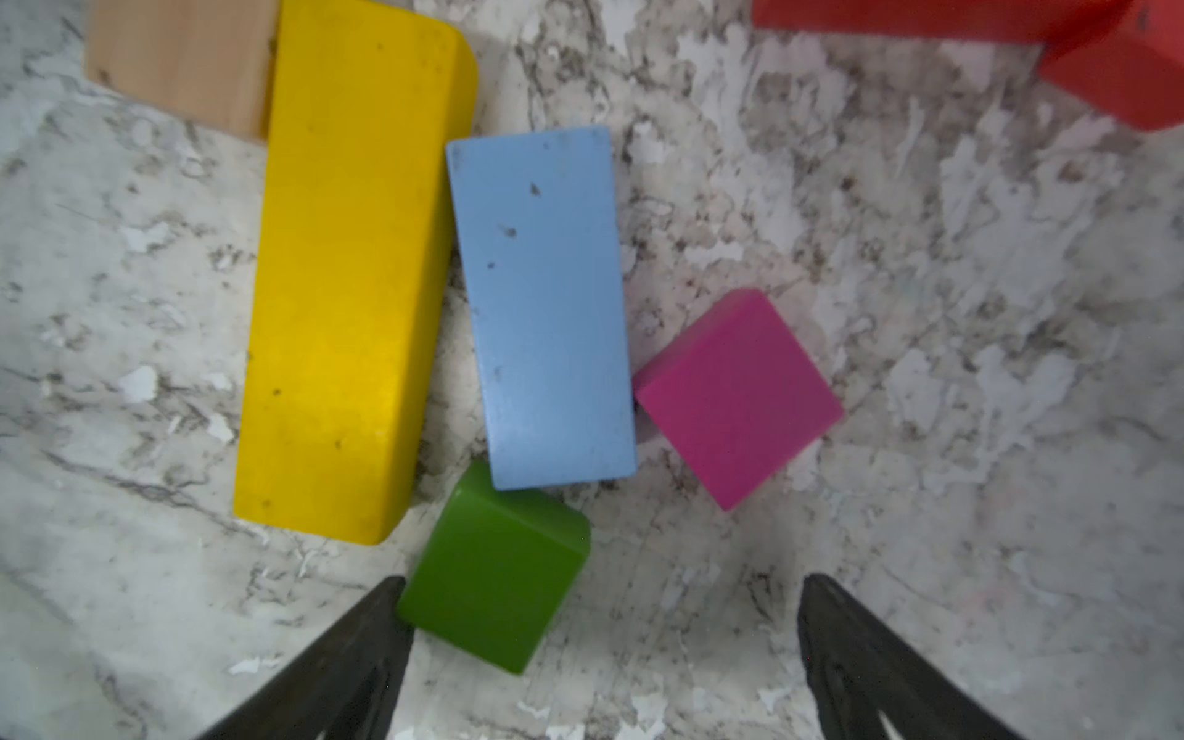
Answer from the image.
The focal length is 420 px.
What's the minimum gripper opening that fits around the light blue block @ (532, 183), in centimetres?
Answer:
2.8 cm
Estimate how far from the lens the green cube @ (507, 550) is. Report lengths in centimetres.
Answer:
8.2 cm
